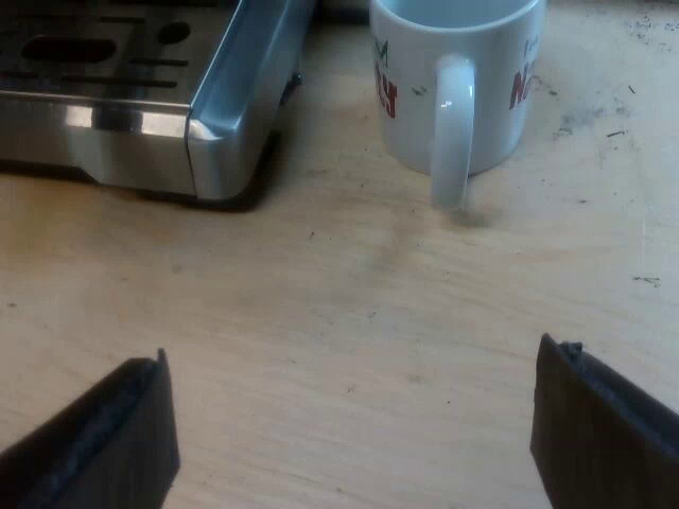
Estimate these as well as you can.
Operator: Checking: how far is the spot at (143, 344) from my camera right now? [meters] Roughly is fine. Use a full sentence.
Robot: From the look of it, the spot at (143, 344) is 0.32 meters from the camera.
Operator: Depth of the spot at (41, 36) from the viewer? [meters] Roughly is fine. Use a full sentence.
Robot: The z-distance from the camera to the spot at (41, 36) is 0.36 meters.
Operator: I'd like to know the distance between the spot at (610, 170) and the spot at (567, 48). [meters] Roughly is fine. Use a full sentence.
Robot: From the spot at (610, 170) to the spot at (567, 48) it is 0.10 meters.
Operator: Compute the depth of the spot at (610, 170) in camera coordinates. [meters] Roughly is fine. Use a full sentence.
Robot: The range from the camera to the spot at (610, 170) is 0.34 meters.
